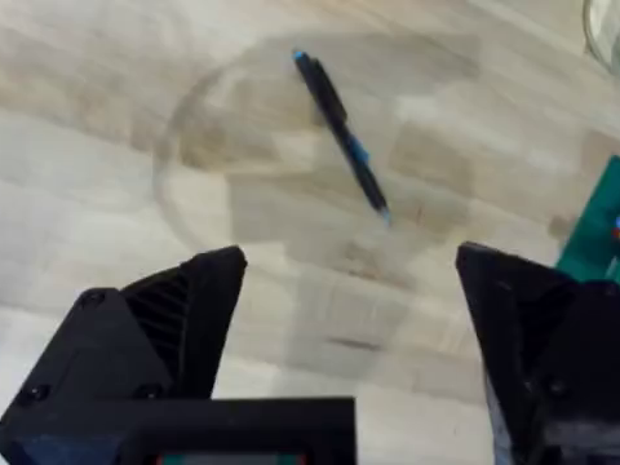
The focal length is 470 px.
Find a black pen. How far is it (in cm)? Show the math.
Location: (318, 82)
Edges: (301, 51), (391, 220)
Span in the image = sqrt((391 - 301)^2 + (220 - 51)^2) = 191 px
Physical span ≈ 14.5 cm
Depth = focal length * physical span / span in the image = 470 * 14.5 / 191 = 35.7 cm
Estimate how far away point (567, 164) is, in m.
0.408
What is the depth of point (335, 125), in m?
0.348
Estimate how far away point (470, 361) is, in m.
0.440
